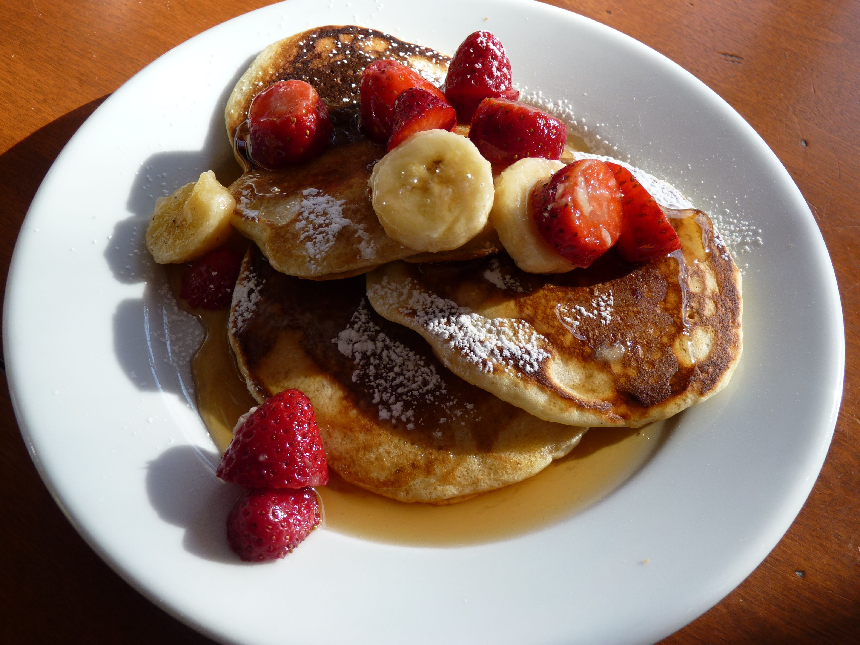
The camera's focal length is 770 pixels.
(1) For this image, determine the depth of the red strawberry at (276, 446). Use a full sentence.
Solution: Along the camera's viewing axis, the red strawberry at (276, 446) is 18.7 centimeters out.
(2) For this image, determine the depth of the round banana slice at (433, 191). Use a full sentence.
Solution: Along the camera's viewing axis, the round banana slice at (433, 191) is 19.4 centimeters out.
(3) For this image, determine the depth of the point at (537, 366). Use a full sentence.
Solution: Along the camera's viewing axis, the point at (537, 366) is 20.2 centimeters out.
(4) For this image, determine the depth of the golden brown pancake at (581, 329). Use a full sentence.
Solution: Along the camera's viewing axis, the golden brown pancake at (581, 329) is 21.1 centimeters out.
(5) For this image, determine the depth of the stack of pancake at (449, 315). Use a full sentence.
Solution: Along the camera's viewing axis, the stack of pancake at (449, 315) is 20.6 centimeters out.
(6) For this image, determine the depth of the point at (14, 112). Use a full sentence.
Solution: Along the camera's viewing axis, the point at (14, 112) is 25.5 centimeters out.
